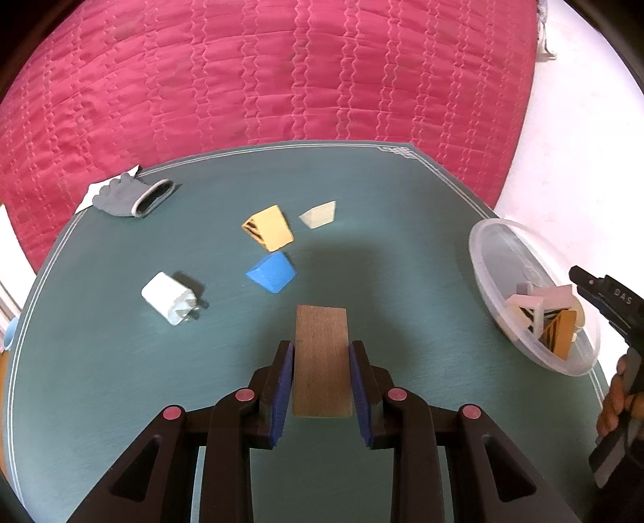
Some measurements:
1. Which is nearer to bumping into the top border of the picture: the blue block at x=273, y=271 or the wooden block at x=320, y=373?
The blue block.
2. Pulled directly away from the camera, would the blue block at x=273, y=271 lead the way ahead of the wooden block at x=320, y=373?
Yes.
